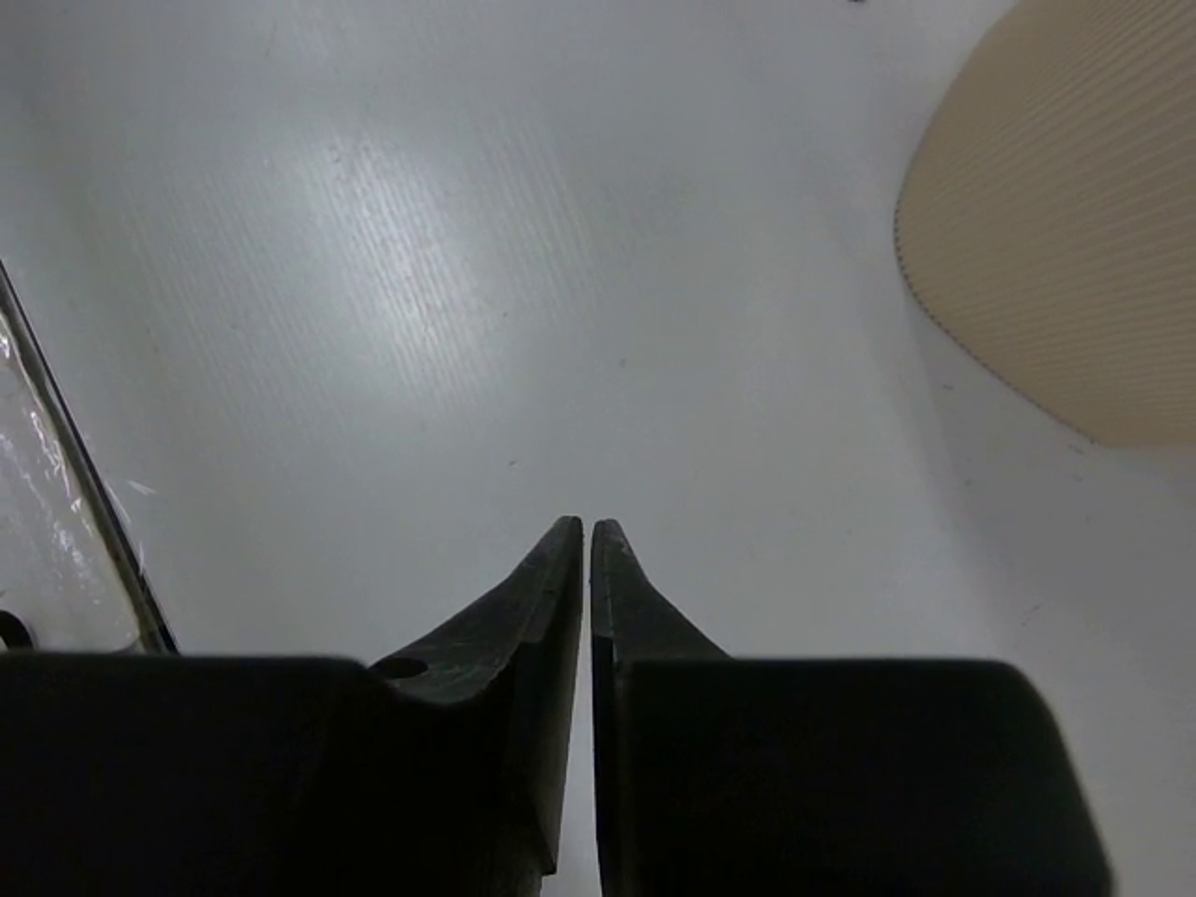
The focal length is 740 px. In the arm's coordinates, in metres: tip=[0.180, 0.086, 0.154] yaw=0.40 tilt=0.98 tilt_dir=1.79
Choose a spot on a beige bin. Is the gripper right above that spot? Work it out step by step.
Beige bin: pixel (1049, 206)
Going straight down, the gripper lands at: (505, 522)
Offset right in the picture ≈ 0.181 m
Offset up in the picture ≈ 0.114 m
Picture right, in the arm's axes = (cos(yaw), sin(yaw)) = (cos(0.40), sin(0.40)) = (0.921, 0.389)
Picture up, in the arm's axes = (-sin(yaw), cos(yaw)) = (-0.389, 0.921)
Move = offset right · picture right + offset up · picture up = 0.181 · (0.921, 0.389) + 0.114 · (-0.389, 0.921) = (0.122, 0.175) m
Target = tip + move = (0.180, 0.086) + (0.122, 0.175) = (0.302, 0.261) m
Length of the move = √(0.122² + 0.175²) = 0.213 m
Lined up (within 0.02 m)? 0.213 ≥ 0.02, so no
